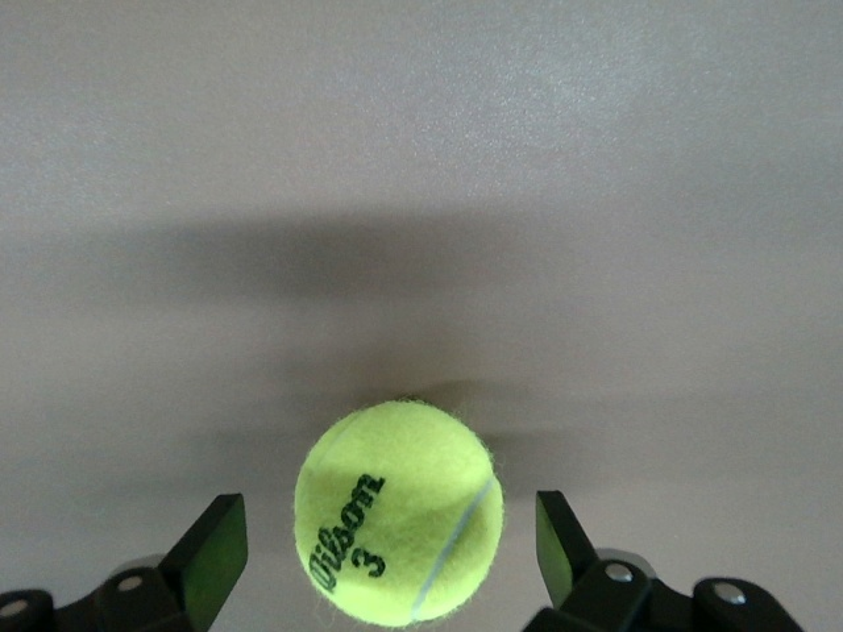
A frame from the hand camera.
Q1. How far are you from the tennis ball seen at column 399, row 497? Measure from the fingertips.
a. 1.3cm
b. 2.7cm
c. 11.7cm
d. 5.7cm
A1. b

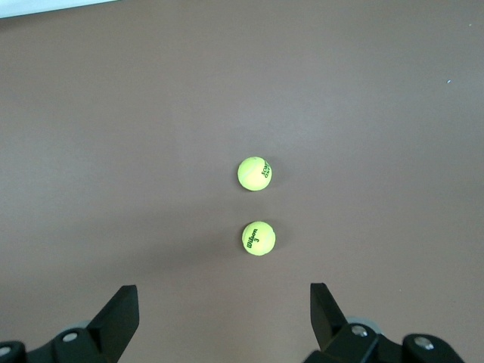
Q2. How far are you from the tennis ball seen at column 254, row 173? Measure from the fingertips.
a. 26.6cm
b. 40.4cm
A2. b

